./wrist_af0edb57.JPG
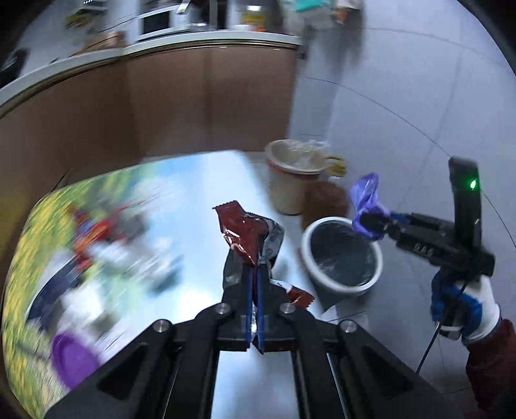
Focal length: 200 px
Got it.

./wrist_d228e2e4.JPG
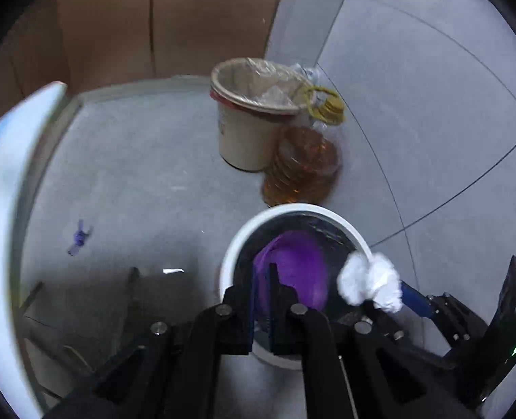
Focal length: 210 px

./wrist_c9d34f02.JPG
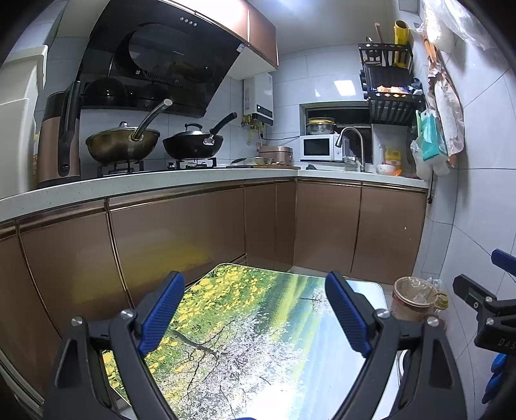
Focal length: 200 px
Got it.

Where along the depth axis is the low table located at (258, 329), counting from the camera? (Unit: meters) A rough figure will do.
Approximately 0.40 meters
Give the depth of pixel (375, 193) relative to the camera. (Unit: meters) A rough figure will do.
Approximately 1.05 meters
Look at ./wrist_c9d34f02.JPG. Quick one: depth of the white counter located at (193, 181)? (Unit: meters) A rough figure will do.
Approximately 0.60 meters
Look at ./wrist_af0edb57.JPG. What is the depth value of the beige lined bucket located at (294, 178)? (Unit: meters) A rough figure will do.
Approximately 0.75 meters
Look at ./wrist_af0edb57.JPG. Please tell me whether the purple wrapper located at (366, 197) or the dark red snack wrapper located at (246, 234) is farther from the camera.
The purple wrapper
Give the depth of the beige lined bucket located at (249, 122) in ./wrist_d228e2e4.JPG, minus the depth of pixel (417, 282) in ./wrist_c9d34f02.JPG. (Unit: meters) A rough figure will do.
-0.31 meters
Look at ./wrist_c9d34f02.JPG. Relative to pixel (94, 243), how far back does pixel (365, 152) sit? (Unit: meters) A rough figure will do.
Approximately 1.19 meters
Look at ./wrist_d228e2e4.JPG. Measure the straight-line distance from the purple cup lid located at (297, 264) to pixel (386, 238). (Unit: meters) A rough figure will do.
Approximately 0.30 meters
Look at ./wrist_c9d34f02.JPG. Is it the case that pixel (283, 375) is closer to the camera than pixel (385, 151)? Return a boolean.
True
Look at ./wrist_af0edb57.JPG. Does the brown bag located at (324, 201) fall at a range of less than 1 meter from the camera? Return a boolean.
True
